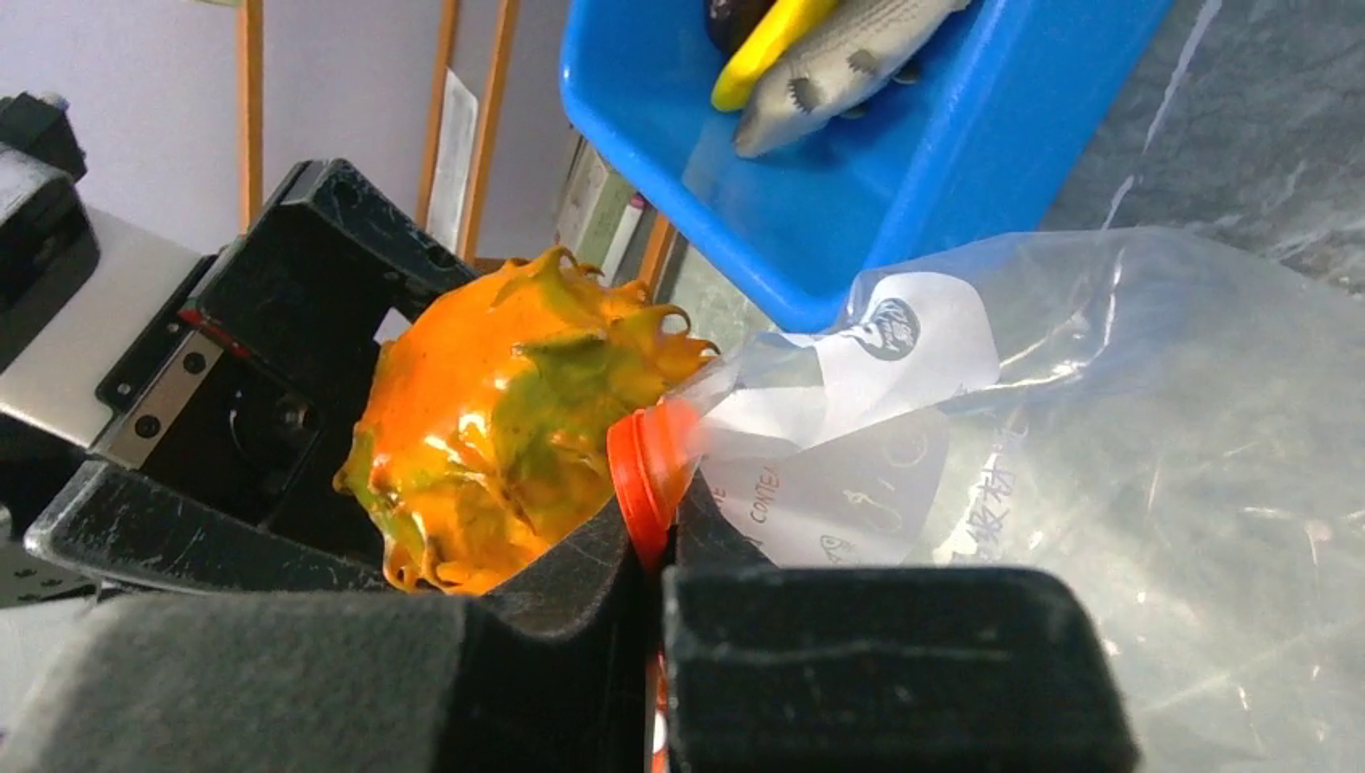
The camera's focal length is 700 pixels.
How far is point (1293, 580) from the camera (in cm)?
25.0
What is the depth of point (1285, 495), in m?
0.251
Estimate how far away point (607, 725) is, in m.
0.061
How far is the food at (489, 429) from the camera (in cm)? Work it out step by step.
Actual size ≈ 8.3 cm
Edges: (379, 526), (646, 291)
Size in the image = √((646 − 379)² + (526 − 291)²) = 356 px
Distance = focal length × actual size ÷ size in the image = 700 × 8.3 ÷ 356 = 16.3 cm
